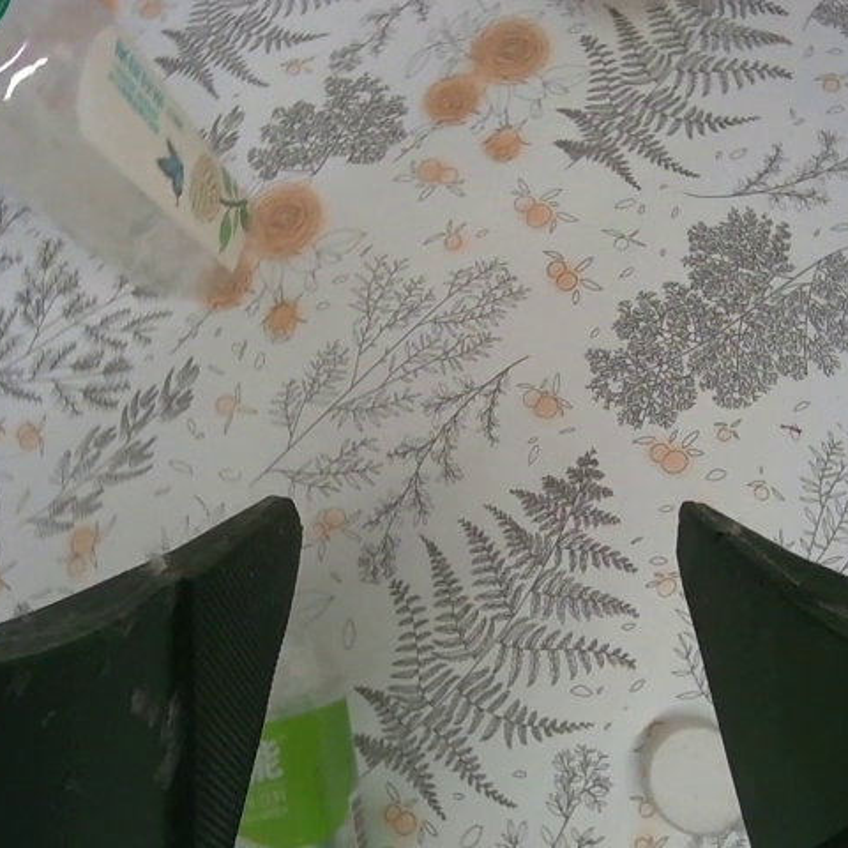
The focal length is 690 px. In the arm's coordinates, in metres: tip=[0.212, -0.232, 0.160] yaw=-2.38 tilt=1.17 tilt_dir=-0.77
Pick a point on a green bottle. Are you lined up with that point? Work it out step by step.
Green bottle: pixel (302, 778)
Going straight down, the gripper lands at: (523, 573)
Gap right in the picture ≈ -0.073 m
Gap up in the picture ≈ -0.072 m
Picture right, in the arm's axes = (cos(yaw), sin(yaw)) = (cos(-2.38), sin(-2.38)) = (-0.724, -0.690)
Picture up, in the arm's axes = (-sin(yaw), cos(yaw)) = (0.690, -0.724)
Move = gap right × picture right + gap up × picture up = -0.073 × (-0.724, -0.690) + (-0.072) × (0.690, -0.724) = (0.003, 0.102) m
Target = tip + move = (0.212, -0.232) + (0.003, 0.102) = (0.215, -0.130) m
Length of the move = √(0.003² + 0.102²) = 0.102 m
Lined up (within 0.02 m)? 0.102 ≥ 0.02, so no
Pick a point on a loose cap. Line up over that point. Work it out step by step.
Loose cap: pixel (684, 778)
Going straight down, the gripper lands at: (523, 573)
Gap right in the picture ≈ 0.059 m
Gap up in the picture ≈ -0.076 m
Picture right, in the arm's axes = (cos(yaw), sin(yaw)) = (cos(-2.38), sin(-2.38)) = (-0.724, -0.690)
Picture up, in the arm's axes = (-sin(yaw), cos(yaw)) = (0.690, -0.724)
Move = gap right × picture right + gap up × picture up = 0.059 × (-0.724, -0.690) + (-0.076) × (0.690, -0.724) = (-0.095, 0.014) m
Target = tip + move = (0.212, -0.232) + (-0.095, 0.014) = (0.117, -0.218) m
Length of the move = √((-0.095)² + 0.014²) = 0.096 m
Lined up to begin with (within 0.02 m)? 0.096 ≥ 0.02, so no
